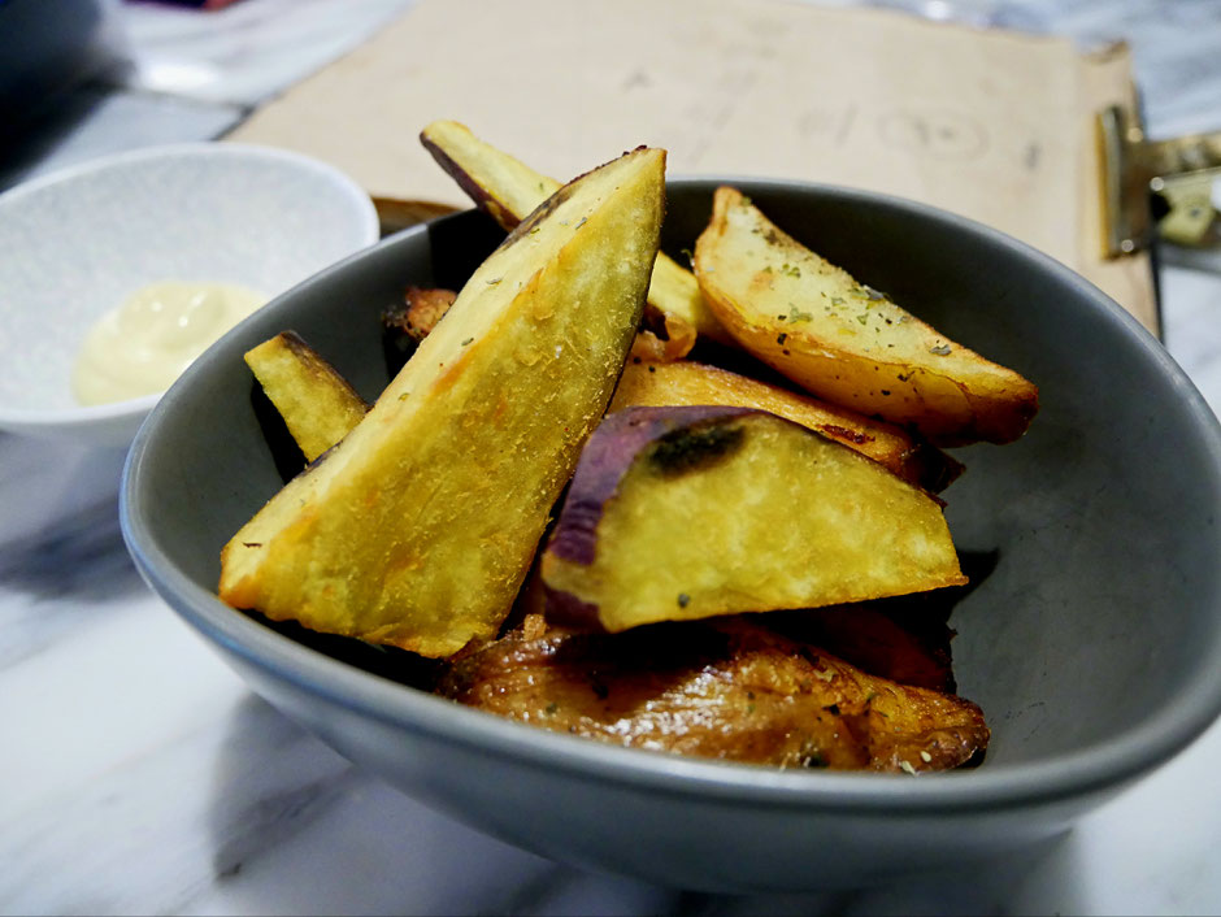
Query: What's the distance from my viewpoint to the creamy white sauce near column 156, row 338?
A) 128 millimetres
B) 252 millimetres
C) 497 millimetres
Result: B)
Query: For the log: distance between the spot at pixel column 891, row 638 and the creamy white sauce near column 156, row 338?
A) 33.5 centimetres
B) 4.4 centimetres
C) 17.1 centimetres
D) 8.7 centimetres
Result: C)
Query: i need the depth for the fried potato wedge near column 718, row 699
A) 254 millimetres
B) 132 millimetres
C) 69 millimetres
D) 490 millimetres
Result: B)
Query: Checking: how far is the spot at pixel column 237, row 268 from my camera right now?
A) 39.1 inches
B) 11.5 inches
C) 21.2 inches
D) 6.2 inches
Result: B)
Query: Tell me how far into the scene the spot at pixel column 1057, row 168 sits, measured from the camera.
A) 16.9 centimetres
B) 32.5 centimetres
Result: B)
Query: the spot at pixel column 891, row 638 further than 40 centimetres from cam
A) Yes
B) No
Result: B)
